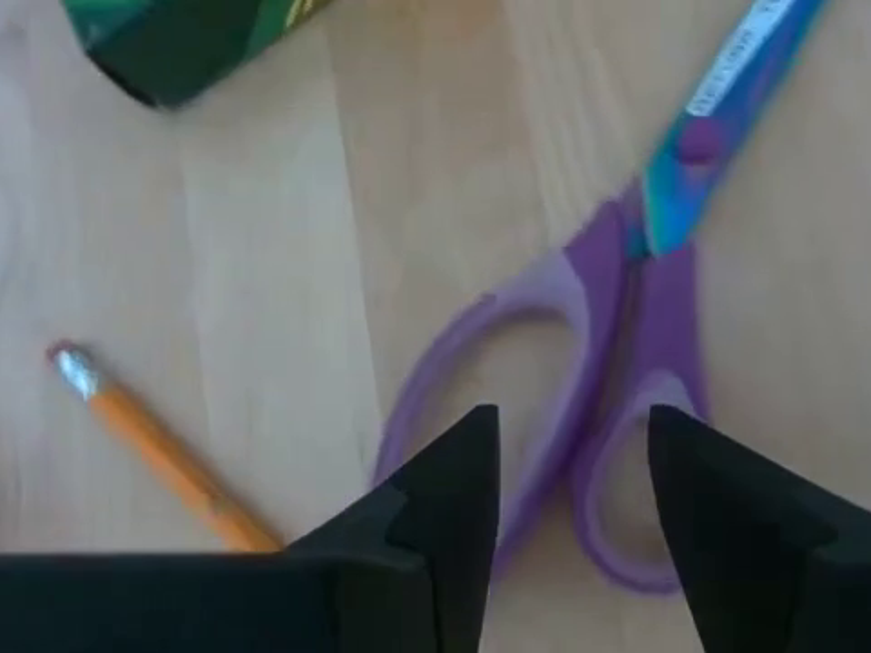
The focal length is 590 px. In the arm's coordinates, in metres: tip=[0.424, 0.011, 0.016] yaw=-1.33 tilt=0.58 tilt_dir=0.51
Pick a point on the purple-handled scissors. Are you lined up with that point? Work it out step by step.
Purple-handled scissors: at (614, 287)
Going straight down, the gripper lands at: (583, 436)
Error right in the image ≈ 0.007 m
Error up in the image ≈ 0.031 m
Image right, in the arm's axes = (cos(yaw), sin(yaw)) = (cos(-1.33), sin(-1.33)) = (0.238, -0.971)
Image up, in the arm's axes = (-sin(yaw), cos(yaw)) = (0.971, 0.238)
Move = error right × image right + error up × image up = 0.007 × (0.238, -0.971) + 0.031 × (0.971, 0.238) = (0.032, 0.001) m
Goal = tip + move = (0.424, 0.011) + (0.032, 0.001) = (0.456, 0.012) m
Distance to move = √(0.032² + 0.001²) = 0.032 m
Lined up (within 0.02 m)? 0.032 ≥ 0.02, so no
